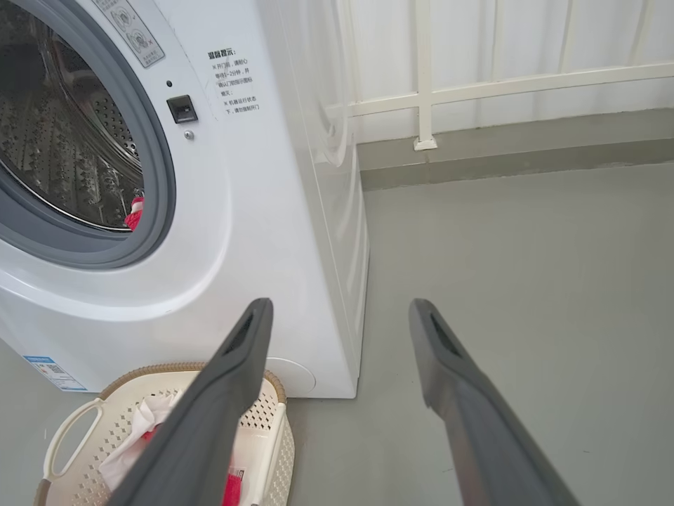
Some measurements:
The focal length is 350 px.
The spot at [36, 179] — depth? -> The spot at [36, 179] sits about 57.4 centimetres away.
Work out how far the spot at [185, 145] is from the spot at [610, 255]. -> I'd say 80.7 centimetres.
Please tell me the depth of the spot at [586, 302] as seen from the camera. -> It's 62.4 centimetres away.
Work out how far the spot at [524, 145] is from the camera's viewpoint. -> 98.8 centimetres or so.
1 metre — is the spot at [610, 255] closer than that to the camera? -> yes
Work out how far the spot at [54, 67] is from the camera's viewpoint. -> Looks like 60.2 centimetres.
